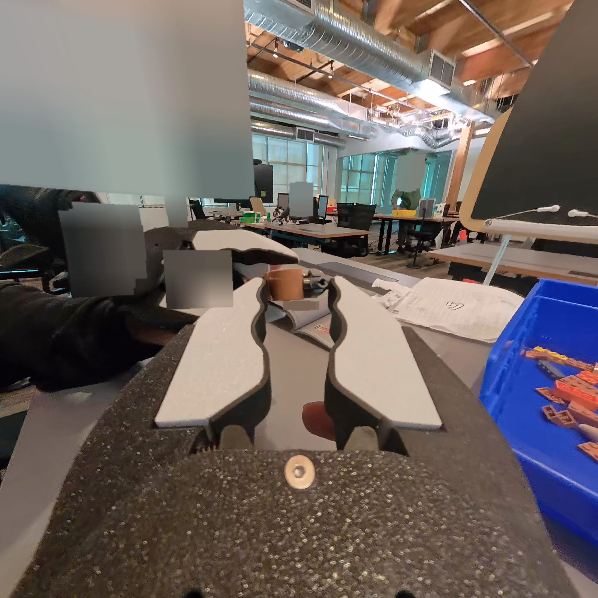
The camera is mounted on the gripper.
- Euclidean the surface at (355,279)–the surface at (581,64): 52.6 centimeters
- distance camera to the surface at (106,498): 4.9 centimeters
- the surface at (450,88) distance from lens: 372.1 centimeters
- the surface at (449,4) ↔ the surface at (572,112) distance: 474.7 centimeters
- distance from the surface at (281,359) to the surface at (106,498): 28.5 centimeters
- farther target (the surface at (281,359), the surface at (355,279)): The surface at (355,279)
- the surface at (572,112) depth estimate: 41.1 centimeters
